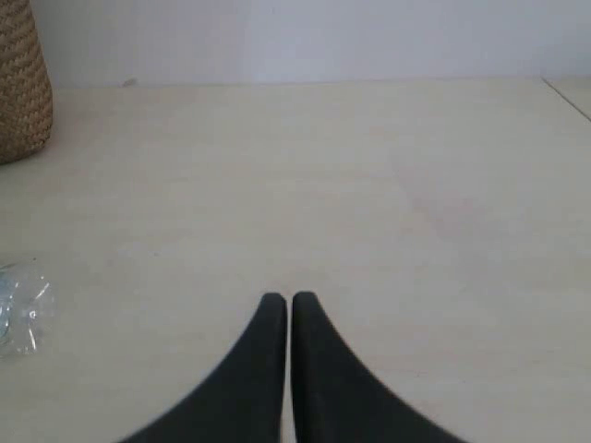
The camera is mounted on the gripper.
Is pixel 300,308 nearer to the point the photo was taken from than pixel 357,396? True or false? false
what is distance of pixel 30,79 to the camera Pixel 30,79 sits about 48.9 cm away.
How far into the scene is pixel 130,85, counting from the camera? Pixel 130,85 sits about 65.3 cm away.
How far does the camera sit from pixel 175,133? It's roughly 54.7 cm from the lens.
